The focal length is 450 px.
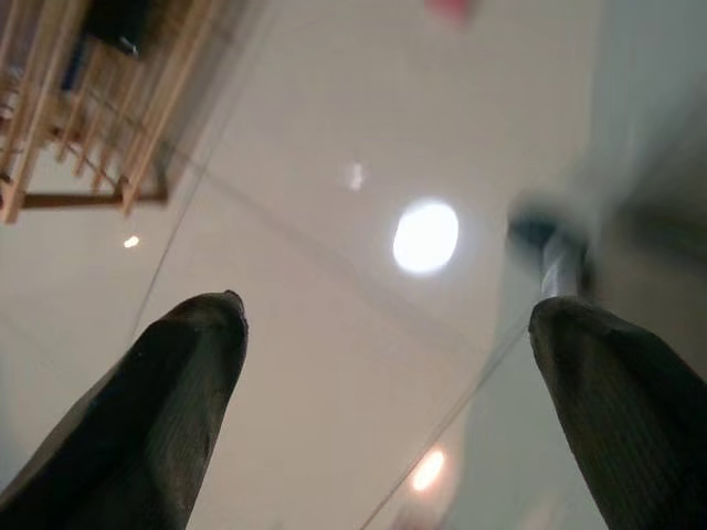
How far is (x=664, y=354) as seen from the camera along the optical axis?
70 millimetres

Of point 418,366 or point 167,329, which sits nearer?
point 167,329

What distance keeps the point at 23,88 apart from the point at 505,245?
693mm

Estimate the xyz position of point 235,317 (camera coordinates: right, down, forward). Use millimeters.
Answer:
(-24, 11, 90)

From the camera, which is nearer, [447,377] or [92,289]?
[447,377]

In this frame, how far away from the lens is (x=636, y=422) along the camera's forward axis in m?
0.066

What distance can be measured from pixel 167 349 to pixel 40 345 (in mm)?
1205

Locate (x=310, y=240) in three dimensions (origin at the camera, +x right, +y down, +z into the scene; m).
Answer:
(-0.081, -0.042, 0.786)

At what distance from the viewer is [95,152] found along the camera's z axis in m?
0.785

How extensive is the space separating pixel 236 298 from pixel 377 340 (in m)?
0.674

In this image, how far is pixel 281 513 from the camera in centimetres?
86.8

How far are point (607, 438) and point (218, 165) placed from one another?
2.696 feet

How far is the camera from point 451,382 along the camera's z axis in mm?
723

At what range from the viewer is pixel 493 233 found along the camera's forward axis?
677mm

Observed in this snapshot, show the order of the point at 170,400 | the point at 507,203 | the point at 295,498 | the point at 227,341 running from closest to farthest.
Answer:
the point at 170,400 < the point at 227,341 < the point at 507,203 < the point at 295,498

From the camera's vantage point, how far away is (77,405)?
6.2 centimetres

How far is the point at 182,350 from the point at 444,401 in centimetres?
71.4

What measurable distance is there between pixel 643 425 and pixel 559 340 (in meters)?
0.025

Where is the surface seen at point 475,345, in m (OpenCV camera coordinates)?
(0.184, 0.127, 0.703)

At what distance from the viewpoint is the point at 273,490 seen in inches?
33.80

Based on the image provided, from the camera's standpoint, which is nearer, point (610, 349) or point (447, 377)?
point (610, 349)

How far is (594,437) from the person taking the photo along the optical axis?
0.254ft

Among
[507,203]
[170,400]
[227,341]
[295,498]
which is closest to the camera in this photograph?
[170,400]
